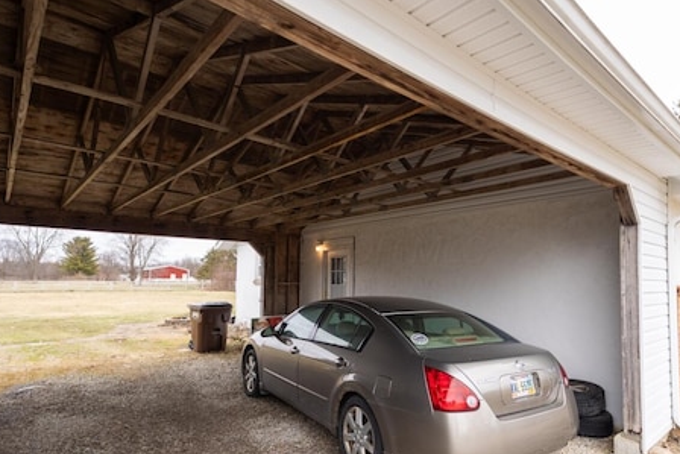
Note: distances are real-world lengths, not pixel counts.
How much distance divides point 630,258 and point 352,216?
5445mm

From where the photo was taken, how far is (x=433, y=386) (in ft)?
8.83

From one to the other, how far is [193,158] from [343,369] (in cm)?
268

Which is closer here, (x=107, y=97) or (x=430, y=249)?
(x=107, y=97)

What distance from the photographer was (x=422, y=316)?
12.1 feet

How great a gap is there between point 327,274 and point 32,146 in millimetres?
5616

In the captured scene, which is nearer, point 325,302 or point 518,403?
point 518,403

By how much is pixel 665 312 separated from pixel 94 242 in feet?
149

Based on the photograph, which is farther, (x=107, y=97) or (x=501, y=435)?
(x=107, y=97)

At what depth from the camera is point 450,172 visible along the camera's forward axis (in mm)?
5368

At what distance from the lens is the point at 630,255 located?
353 centimetres

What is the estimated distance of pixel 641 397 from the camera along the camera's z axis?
3.31 meters

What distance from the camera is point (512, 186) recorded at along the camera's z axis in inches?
202

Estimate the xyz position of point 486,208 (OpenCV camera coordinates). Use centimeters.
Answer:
(222, -26, 584)

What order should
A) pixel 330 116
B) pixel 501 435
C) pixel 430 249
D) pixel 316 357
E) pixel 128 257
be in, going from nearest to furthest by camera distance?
1. pixel 501 435
2. pixel 316 357
3. pixel 330 116
4. pixel 430 249
5. pixel 128 257

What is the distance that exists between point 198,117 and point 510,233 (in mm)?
4120

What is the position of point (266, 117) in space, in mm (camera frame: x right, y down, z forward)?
(-550, -856, 3371)

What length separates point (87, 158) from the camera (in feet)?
18.6

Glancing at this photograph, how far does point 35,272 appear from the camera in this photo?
4022 cm

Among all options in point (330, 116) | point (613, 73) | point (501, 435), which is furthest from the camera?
point (330, 116)

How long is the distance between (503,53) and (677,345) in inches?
156

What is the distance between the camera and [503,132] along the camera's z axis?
263 cm

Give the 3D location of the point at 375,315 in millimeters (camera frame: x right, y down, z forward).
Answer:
(341, 791, 3545)
